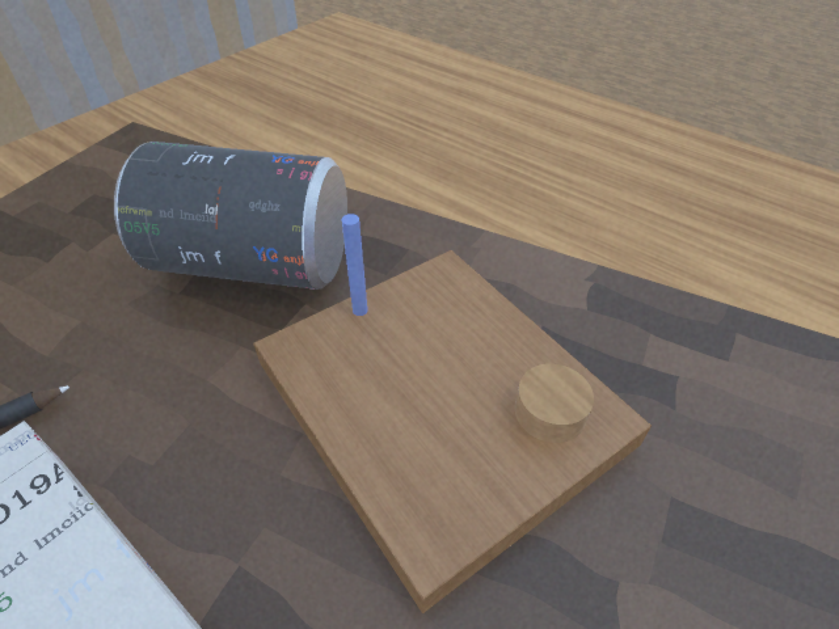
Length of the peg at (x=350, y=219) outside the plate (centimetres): 6.0
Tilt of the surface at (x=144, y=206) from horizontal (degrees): 51
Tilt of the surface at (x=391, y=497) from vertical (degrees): 90
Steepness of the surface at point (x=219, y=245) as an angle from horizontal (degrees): 78
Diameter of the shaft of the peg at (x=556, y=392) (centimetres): 3.3
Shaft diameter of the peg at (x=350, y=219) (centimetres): 0.8
